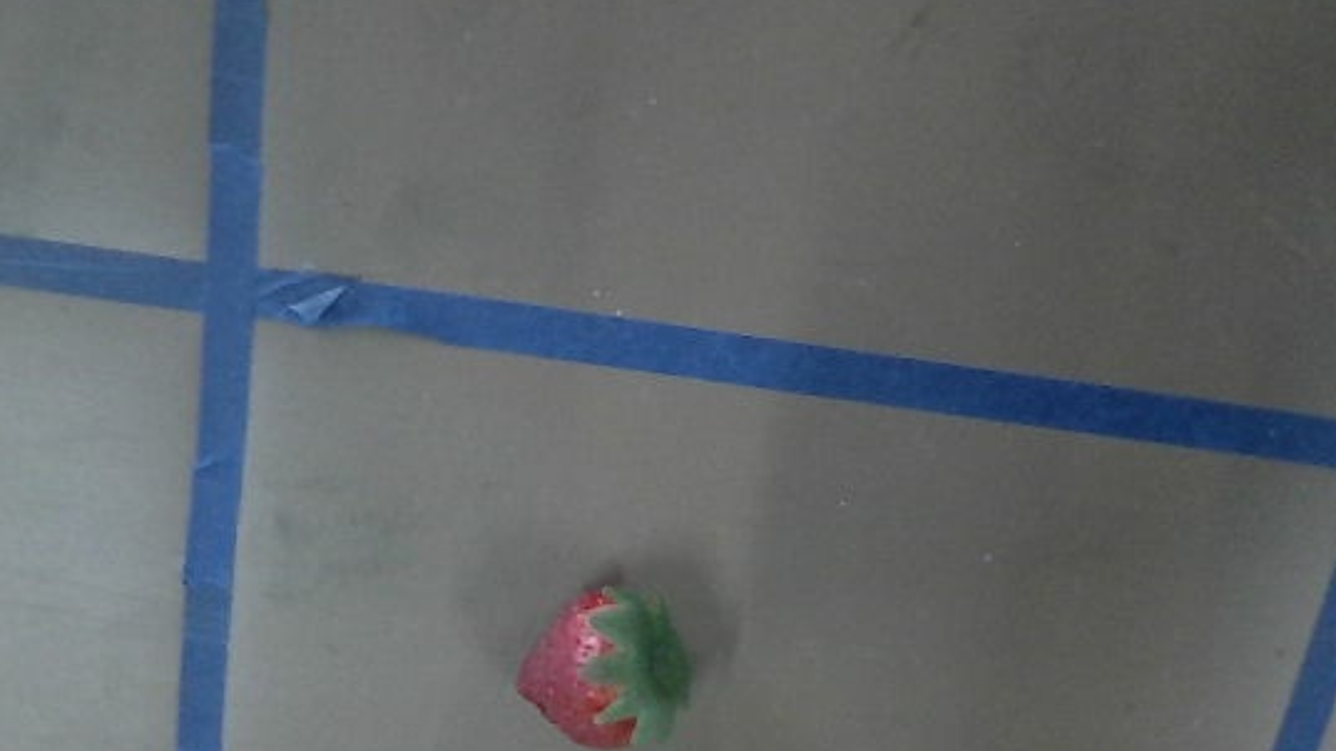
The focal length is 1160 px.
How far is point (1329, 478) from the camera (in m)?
0.233
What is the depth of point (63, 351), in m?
0.230
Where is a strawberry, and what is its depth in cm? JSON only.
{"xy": [608, 675], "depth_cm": 21.7}
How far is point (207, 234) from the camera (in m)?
0.223
